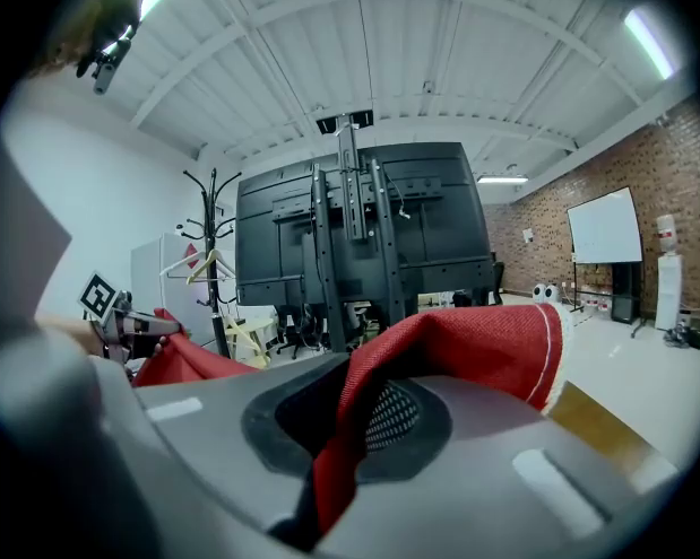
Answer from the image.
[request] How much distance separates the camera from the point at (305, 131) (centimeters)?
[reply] Looks like 148 centimeters.
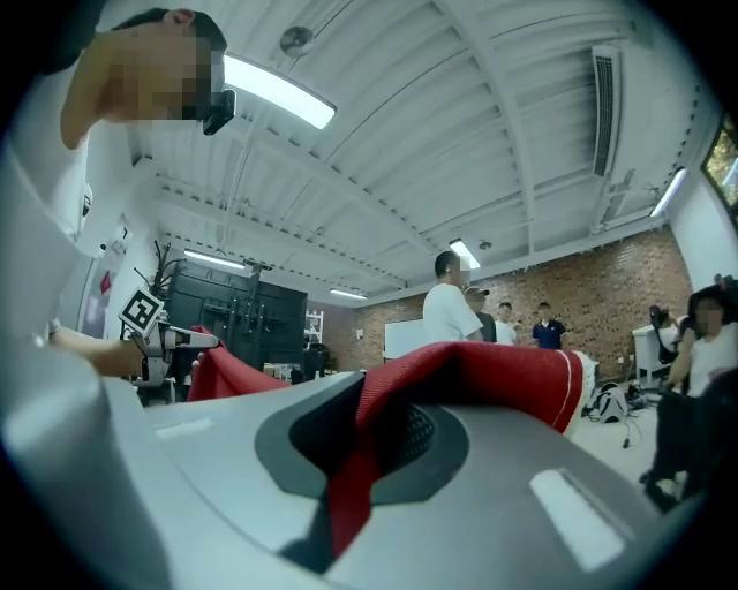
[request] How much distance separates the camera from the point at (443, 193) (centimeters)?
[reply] Looks like 193 centimeters.
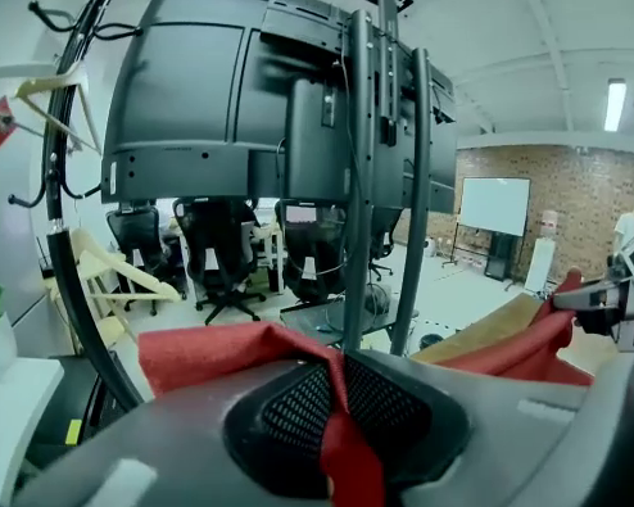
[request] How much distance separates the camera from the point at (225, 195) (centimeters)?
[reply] Looks like 36 centimeters.
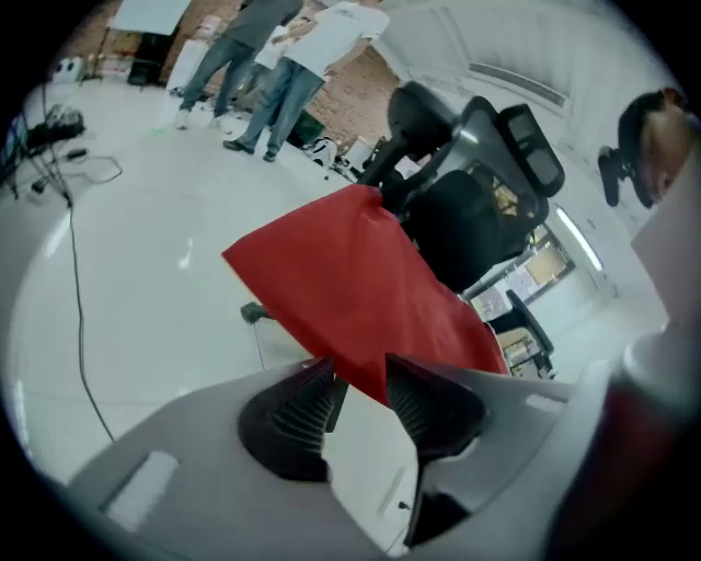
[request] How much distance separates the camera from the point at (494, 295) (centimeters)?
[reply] Looks like 297 centimeters.
